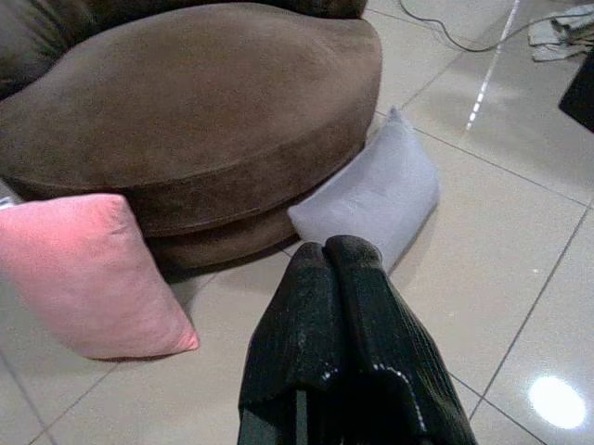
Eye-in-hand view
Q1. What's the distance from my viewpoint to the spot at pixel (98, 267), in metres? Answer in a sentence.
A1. The estimated depth of the spot at pixel (98, 267) from the camera is 0.545 m.

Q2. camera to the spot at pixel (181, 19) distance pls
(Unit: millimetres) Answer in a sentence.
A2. Relative to the camera, the spot at pixel (181, 19) sits at a depth of 800 mm.

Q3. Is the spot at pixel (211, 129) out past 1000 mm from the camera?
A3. No.

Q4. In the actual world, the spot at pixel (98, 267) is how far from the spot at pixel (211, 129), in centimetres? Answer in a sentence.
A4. The distance separating the spot at pixel (98, 267) and the spot at pixel (211, 129) is roughly 26.1 cm.

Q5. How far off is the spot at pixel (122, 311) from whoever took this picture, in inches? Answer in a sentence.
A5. The spot at pixel (122, 311) is at a depth of 23.7 in.

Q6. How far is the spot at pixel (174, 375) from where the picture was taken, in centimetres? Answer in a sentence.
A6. The distance from the camera to the spot at pixel (174, 375) is 73.9 cm.

